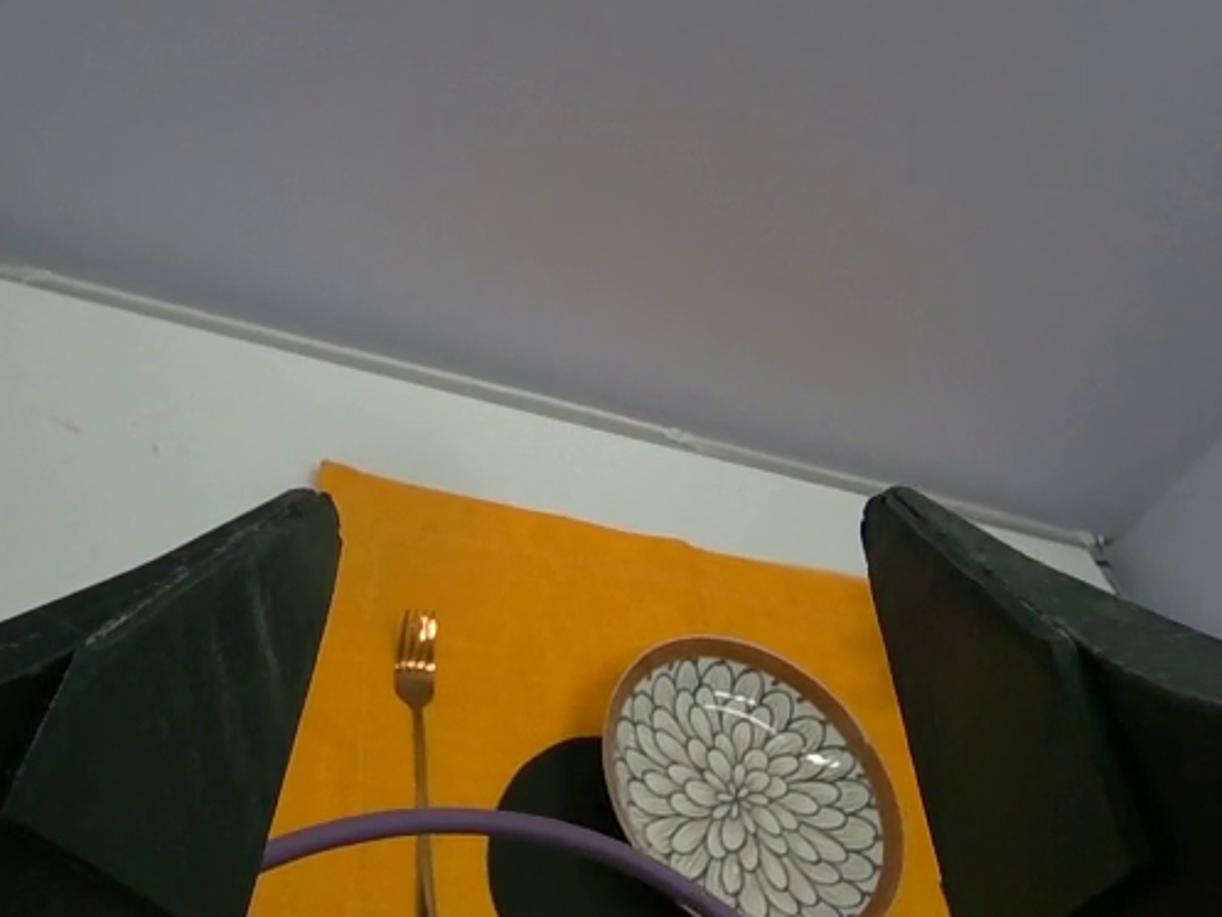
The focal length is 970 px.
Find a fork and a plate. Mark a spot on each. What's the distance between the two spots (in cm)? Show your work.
Fork: pixel (416, 642), depth ≈ 59.0 cm
Plate: pixel (748, 783), depth ≈ 61.2 cm
Offset across the image ≈ 22.7 cm
Depth offset = 61.2 − 59.0 = 2.2 cm
Distance = √(offset across the image² + depth offset²) = √(22.7² + 2.2²) = 22.8 cm
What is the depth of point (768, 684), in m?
0.663
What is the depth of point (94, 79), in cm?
63.9
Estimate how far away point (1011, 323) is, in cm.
86.9
